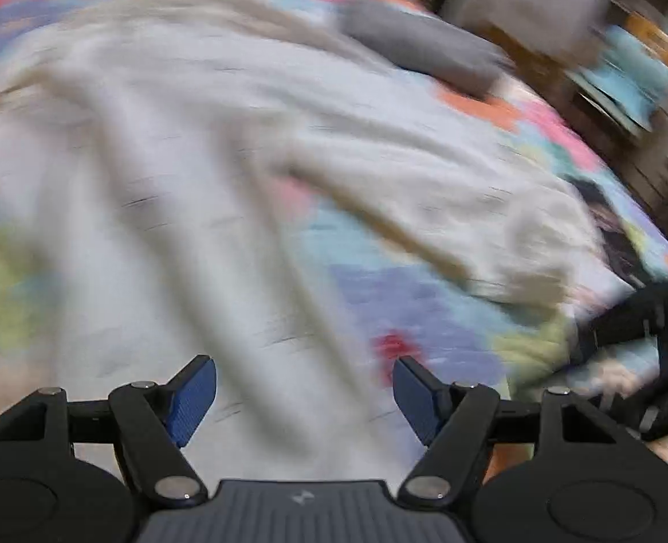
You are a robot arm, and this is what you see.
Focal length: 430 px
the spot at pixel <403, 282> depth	307 millimeters
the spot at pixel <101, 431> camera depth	82 millimeters
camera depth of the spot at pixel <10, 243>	222 millimeters
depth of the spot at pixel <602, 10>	2052 millimeters
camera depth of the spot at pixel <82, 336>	203 millimeters
